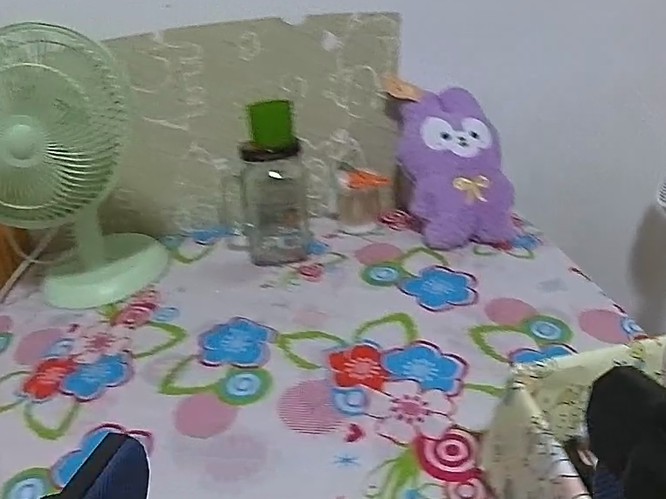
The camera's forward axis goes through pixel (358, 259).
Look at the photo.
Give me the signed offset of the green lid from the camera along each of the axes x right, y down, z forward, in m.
(-0.105, -0.184, 0.566)

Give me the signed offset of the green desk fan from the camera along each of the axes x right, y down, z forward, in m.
(-0.309, -0.166, 0.410)

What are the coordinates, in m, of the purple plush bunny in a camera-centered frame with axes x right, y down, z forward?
(0.102, -0.157, 0.643)

